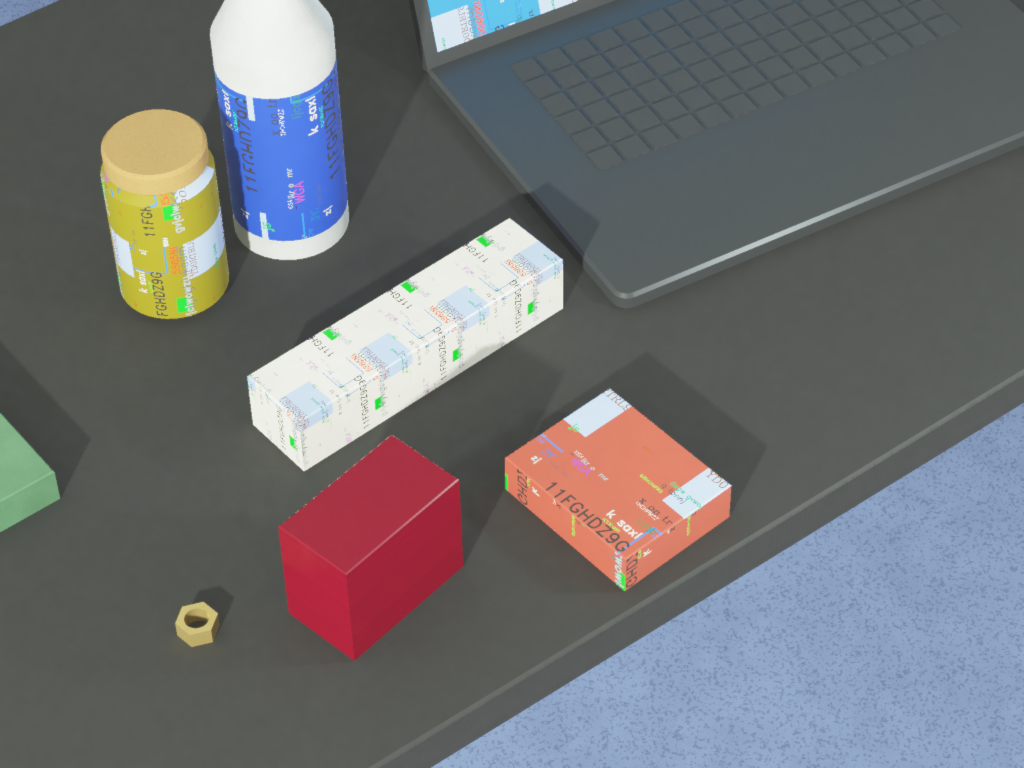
Q: What is the distance between the camera and the spot at (866, 423)? Answer in meters.
A: 1.46 m.
Q: How far back from the lens is the box near (405, 343)? Answer in meters.
A: 1.45 m.
Q: Please estimate how far the spot at (935, 32) lies from the spot at (423, 47). Answer in meters.
A: 0.32 m.
Q: please estimate depth for the block near (372, 546)
Answer in meters.
A: 1.31 m.
Q: the spot at (63, 440) or the spot at (583, 2) nearer to camera
A: The spot at (63, 440).
Q: I want to know how far the block near (372, 546) is from the spot at (866, 423). Answer in meters.
A: 0.31 m.
Q: Which object, the spot at (605, 673) or the spot at (935, 32), has more distance to the camera?
A: The spot at (605, 673).
